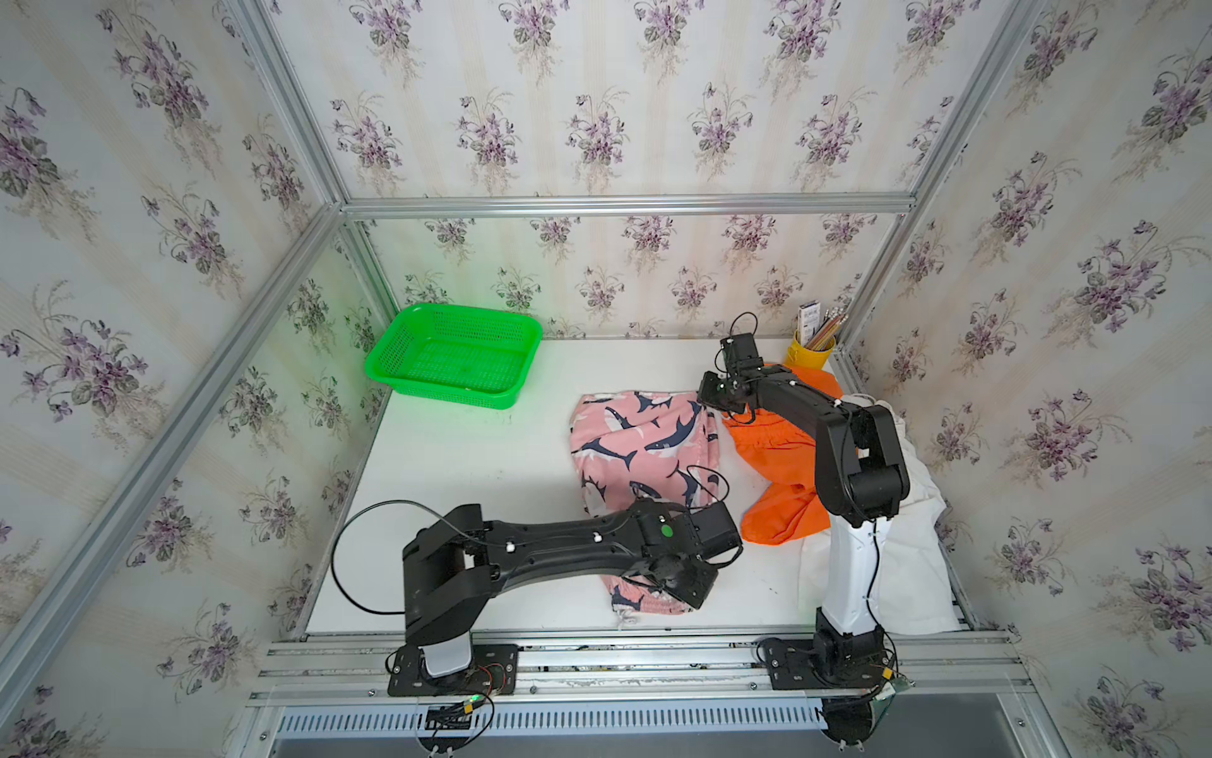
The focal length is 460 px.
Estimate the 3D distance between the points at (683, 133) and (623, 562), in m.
0.790
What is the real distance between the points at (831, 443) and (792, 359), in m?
0.572
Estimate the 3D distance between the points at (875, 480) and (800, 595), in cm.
35.8
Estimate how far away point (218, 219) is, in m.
0.682
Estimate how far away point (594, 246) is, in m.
1.077
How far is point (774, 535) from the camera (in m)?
0.881
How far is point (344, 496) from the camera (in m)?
0.990
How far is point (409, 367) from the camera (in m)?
1.159
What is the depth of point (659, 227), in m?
1.048
